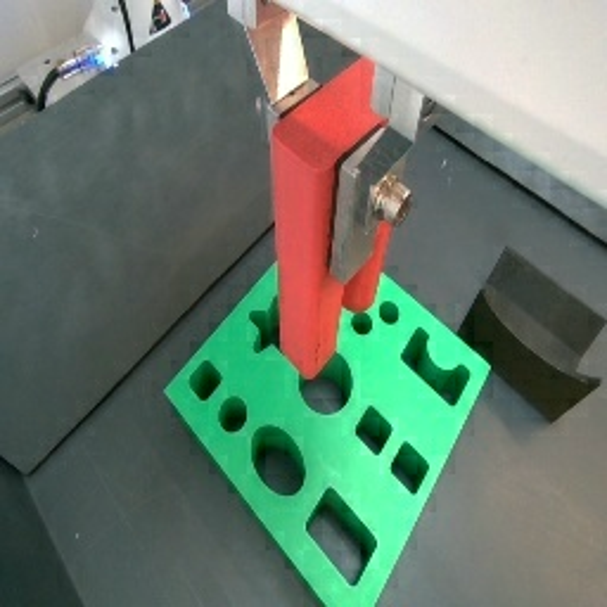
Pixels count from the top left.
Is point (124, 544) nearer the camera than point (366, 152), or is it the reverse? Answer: point (366, 152)
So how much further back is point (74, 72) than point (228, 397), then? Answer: 315 millimetres
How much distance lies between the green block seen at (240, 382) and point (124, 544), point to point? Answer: 156 millimetres
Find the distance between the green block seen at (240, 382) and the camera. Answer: 361 millimetres
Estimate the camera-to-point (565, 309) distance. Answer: 423 millimetres
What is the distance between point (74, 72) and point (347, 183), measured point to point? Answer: 759 millimetres
